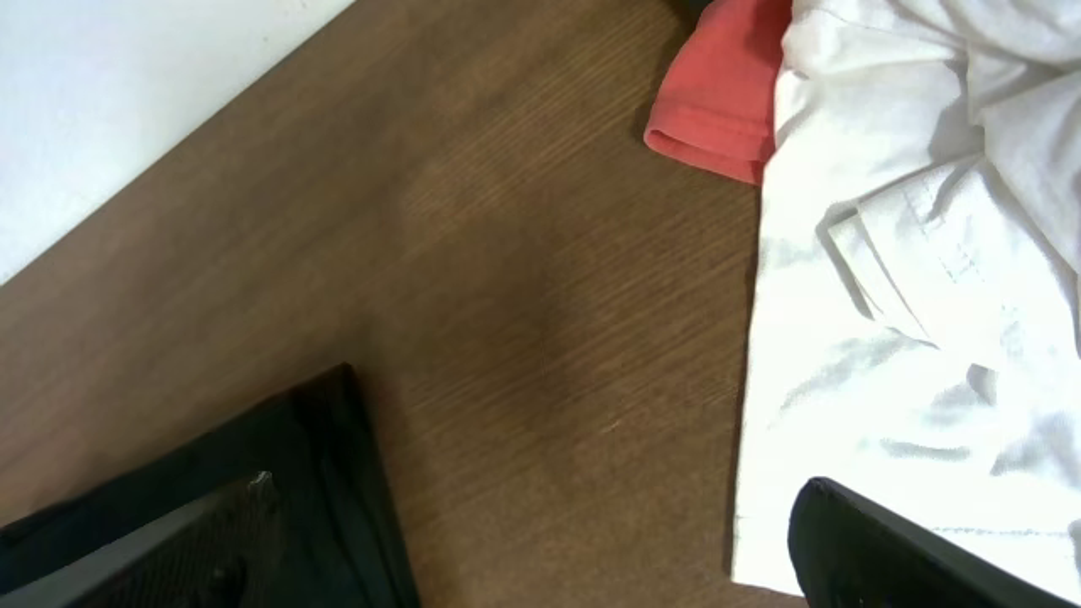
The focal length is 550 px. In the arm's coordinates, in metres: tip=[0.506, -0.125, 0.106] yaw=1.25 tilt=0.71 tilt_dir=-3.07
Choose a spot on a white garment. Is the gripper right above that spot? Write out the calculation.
White garment: pixel (914, 402)
Where the gripper would land: (633, 462)
Offset right in the image ~ 0.089 m
Offset up in the image ~ 0.021 m
Image right, in the arm's axes = (cos(yaw), sin(yaw)) = (cos(1.25), sin(1.25)) = (0.315, 0.949)
Image up, in the arm's axes = (-sin(yaw), cos(yaw)) = (-0.949, 0.315)
Move = offset right * image right + offset up * image up = 0.089 * (0.315, 0.949) + 0.021 * (-0.949, 0.315) = (0.008, 0.091) m
Target = tip + move = (0.506, -0.125) + (0.008, 0.091) = (0.514, -0.034) m
Length of the move = sqrt(0.008**2 + 0.091**2) = 0.091 m
Lined up (within 0.02 m)? 0.091 >= 0.02, so no
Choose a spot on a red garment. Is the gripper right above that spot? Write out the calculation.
Red garment: pixel (711, 119)
Where the gripper would land: (633, 462)
Offset right in the image ~ 0.035 m
Offset up in the image ~ 0.124 m
Image right, in the arm's axes = (cos(yaw), sin(yaw)) = (cos(1.25), sin(1.25)) = (0.315, 0.949)
Image up, in the arm's axes = (-sin(yaw), cos(yaw)) = (-0.949, 0.315)
Move = offset right * image right + offset up * image up = 0.035 * (0.315, 0.949) + 0.124 * (-0.949, 0.315) = (-0.107, 0.072) m
Target = tip + move = (0.506, -0.125) + (-0.107, 0.072) = (0.399, -0.053) m
Length of the move = sqrt((-0.107)**2 + 0.072**2) = 0.129 m
Lined up (within 0.02 m)? 0.129 >= 0.02, so no
